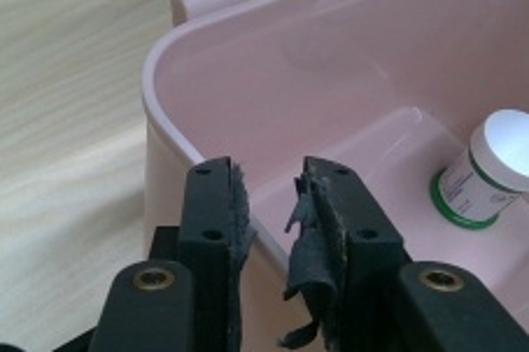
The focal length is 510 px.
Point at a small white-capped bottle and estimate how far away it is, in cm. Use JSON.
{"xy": [511, 159], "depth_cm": 23.0}
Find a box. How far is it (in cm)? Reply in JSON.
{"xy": [355, 68], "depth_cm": 22.7}
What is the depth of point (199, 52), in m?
0.139
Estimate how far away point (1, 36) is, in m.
0.293
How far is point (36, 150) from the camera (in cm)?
25.5
